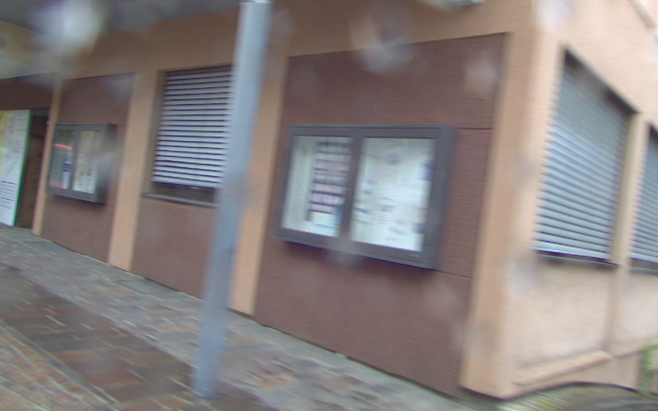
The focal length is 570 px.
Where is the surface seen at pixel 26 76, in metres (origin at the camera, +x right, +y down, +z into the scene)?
(-6.06, -2.50, 11.96)

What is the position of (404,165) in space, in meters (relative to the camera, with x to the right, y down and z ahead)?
(0.72, -0.36, 5.35)

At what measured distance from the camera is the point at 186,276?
24.5 ft

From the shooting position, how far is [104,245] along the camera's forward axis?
29.7 feet

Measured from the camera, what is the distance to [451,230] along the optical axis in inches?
191

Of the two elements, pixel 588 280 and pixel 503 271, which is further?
pixel 588 280

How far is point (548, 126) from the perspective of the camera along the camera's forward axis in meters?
4.55

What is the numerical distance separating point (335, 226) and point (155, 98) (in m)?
4.10

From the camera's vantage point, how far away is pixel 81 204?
32.0 ft

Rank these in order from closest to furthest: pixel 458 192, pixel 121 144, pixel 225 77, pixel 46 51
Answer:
pixel 458 192
pixel 225 77
pixel 121 144
pixel 46 51

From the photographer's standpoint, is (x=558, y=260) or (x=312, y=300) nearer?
(x=558, y=260)

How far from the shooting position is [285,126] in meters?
6.45

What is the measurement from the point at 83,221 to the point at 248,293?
4.44 metres

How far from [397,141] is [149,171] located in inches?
178

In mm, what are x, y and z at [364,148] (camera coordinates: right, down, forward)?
(345, -526, 5421)

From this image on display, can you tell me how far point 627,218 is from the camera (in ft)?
20.9

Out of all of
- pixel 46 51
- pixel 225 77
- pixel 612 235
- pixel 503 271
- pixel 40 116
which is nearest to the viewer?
pixel 503 271

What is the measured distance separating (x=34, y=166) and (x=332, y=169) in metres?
8.48

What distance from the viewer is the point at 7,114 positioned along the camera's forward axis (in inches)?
505

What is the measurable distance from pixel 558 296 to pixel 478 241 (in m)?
1.17

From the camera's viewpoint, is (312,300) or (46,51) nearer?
(312,300)

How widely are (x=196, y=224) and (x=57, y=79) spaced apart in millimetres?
5405

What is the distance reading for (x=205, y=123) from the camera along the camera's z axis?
785cm
